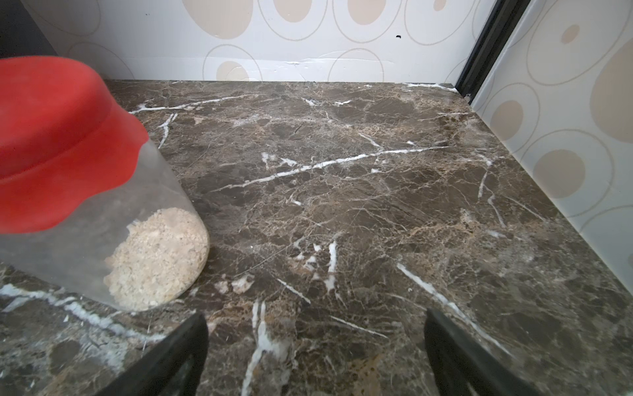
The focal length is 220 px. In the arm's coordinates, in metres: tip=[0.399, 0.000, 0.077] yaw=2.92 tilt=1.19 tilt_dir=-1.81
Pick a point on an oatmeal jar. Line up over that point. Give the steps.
Oatmeal jar: pixel (102, 227)
Where the gripper would land: (313, 352)
Gap right in the image ≈ -0.091 m
Gap up in the image ≈ 0.026 m
Image right, in the arm's axes = (cos(yaw), sin(yaw)) = (cos(2.92), sin(2.92)) = (-0.976, 0.220)
Image up, in the arm's axes = (-sin(yaw), cos(yaw)) = (-0.220, -0.976)
Move = gap right × image right + gap up × image up = -0.091 × (-0.976, 0.220) + 0.026 × (-0.220, -0.976) = (0.083, -0.045) m
New position = tip + move = (0.399, 0.000) + (0.083, -0.045) = (0.482, -0.045) m
Distance to move = √(0.083² + (-0.045)²) = 0.094 m
Lined up to begin with (within 0.02 m)? 0.094 ≥ 0.02, so no
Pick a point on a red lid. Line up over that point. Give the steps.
Red lid: pixel (71, 141)
Where the gripper would land: (313, 352)
Gap right in the image ≈ -0.085 m
Gap up in the image ≈ 0.036 m
Image right, in the arm's axes = (cos(yaw), sin(yaw)) = (cos(2.92), sin(2.92)) = (-0.976, 0.220)
Image up, in the arm's axes = (-sin(yaw), cos(yaw)) = (-0.220, -0.976)
Move = gap right × image right + gap up × image up = -0.085 × (-0.976, 0.220) + 0.036 × (-0.220, -0.976) = (0.075, -0.054) m
New position = tip + move = (0.399, 0.000) + (0.075, -0.054) = (0.474, -0.054) m
Distance to move = √(0.075² + (-0.054)²) = 0.092 m
Lined up to begin with (within 0.02 m)? 0.092 ≥ 0.02, so no
